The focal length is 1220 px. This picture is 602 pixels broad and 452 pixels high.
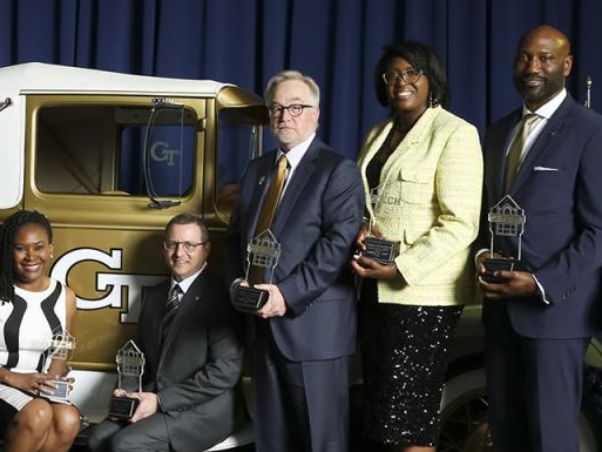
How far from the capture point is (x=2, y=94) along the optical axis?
5.07 metres

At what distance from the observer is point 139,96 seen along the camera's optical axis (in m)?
5.00

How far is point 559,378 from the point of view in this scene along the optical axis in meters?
4.18

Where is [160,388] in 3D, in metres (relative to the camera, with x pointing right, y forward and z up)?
(-0.54, 4.68, -0.63)

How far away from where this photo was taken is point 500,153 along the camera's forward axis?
4.44 m

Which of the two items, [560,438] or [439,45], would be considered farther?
[439,45]

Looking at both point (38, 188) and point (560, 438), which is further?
point (38, 188)

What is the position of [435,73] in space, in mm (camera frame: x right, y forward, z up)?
(476, 4499, 545)

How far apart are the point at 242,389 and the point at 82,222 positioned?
0.95m

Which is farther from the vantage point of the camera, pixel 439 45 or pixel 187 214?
pixel 439 45

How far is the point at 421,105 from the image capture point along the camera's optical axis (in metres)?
4.50

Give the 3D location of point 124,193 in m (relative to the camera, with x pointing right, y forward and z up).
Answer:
(-0.73, 5.02, 0.14)

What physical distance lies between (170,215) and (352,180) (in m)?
0.88

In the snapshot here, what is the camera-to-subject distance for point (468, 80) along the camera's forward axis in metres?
7.54

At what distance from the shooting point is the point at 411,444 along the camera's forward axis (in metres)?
4.40

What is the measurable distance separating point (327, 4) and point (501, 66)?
1113 millimetres

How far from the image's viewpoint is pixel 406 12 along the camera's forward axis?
7.51 m

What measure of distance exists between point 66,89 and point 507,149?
5.98 feet

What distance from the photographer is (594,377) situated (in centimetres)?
507

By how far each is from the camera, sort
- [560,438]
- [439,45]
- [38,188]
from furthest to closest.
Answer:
[439,45] > [38,188] > [560,438]

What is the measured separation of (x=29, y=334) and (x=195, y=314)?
26.1 inches

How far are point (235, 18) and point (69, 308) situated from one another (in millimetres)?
3381

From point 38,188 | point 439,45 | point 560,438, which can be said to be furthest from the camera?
point 439,45
